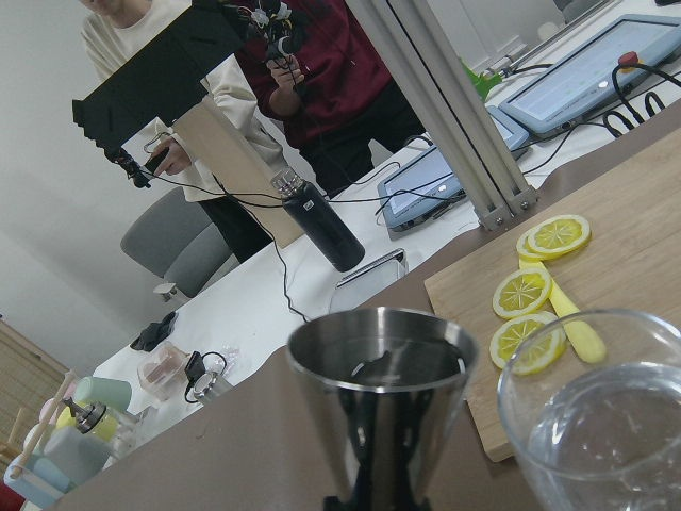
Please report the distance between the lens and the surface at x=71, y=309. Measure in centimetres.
268.8

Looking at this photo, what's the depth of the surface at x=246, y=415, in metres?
0.625

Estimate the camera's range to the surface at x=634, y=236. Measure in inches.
17.0

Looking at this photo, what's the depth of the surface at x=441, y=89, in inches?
20.1

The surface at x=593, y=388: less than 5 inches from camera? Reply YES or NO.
NO

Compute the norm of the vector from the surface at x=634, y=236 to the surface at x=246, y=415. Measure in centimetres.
47.5

